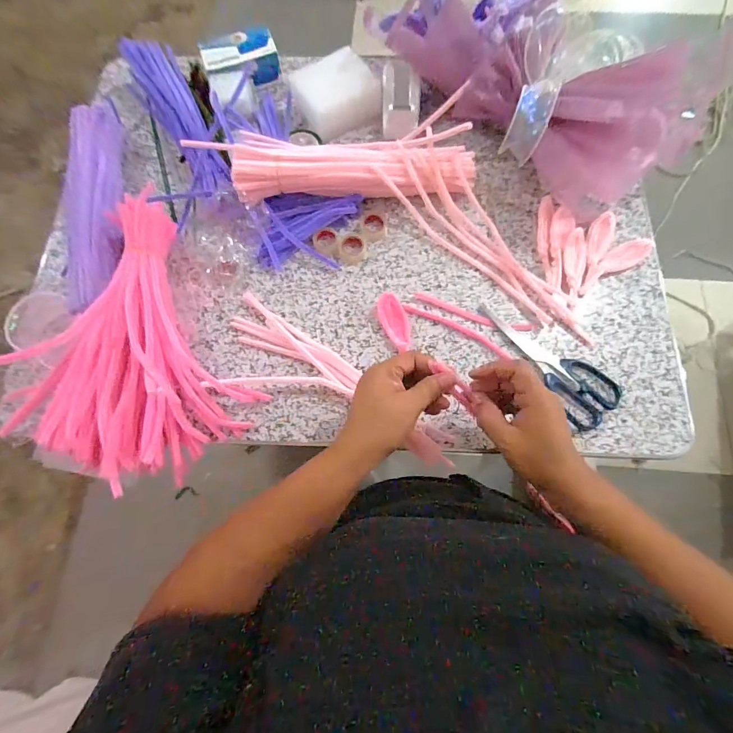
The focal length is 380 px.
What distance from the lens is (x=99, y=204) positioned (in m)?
0.477

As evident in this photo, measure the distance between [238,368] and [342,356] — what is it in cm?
12.4

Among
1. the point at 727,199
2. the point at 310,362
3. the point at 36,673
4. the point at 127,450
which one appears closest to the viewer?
the point at 127,450

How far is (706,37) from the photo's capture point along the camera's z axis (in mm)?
1473

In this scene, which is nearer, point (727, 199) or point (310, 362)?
point (310, 362)

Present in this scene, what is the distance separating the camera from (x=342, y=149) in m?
0.472

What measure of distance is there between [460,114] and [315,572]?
1.849ft

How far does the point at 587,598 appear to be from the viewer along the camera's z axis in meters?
0.325

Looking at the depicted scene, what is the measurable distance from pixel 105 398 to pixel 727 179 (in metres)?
2.119

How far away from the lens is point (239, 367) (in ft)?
1.487

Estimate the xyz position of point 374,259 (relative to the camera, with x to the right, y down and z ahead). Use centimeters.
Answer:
(1.0, -13.8, 49.3)

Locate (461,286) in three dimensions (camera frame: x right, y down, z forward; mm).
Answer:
(119, -101, 481)

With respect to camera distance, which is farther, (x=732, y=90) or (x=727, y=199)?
(x=727, y=199)

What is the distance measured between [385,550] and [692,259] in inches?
58.70

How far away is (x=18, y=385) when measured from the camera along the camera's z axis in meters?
0.458

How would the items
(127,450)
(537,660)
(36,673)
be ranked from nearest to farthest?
(537,660)
(127,450)
(36,673)

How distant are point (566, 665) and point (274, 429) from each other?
0.337 metres

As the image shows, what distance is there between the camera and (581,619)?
1.041 ft

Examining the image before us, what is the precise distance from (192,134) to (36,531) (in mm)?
1193

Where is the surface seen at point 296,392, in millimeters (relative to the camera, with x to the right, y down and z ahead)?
(-82, 30, 446)

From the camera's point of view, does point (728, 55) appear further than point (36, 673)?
Yes

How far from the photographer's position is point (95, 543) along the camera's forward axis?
1154 millimetres

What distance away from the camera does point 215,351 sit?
46.1cm
